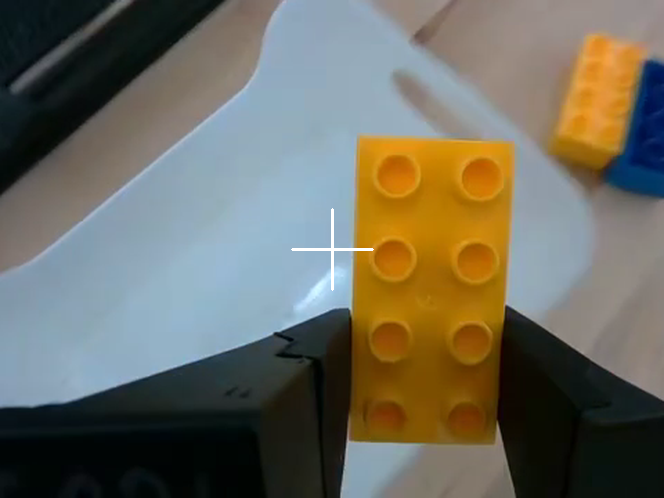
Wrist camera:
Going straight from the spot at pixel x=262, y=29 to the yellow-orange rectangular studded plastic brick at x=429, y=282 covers 229 mm.
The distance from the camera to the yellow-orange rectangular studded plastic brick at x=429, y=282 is 91 mm.
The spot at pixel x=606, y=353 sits 204 mm from the camera.
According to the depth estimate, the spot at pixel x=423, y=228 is 91 mm from the camera.
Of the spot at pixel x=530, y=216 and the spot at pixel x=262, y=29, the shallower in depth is the spot at pixel x=530, y=216.
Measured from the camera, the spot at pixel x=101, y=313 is 222 mm away.
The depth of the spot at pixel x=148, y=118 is 257 mm.
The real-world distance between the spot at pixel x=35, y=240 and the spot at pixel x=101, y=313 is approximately 60 mm.
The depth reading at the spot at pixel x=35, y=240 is 244 mm.
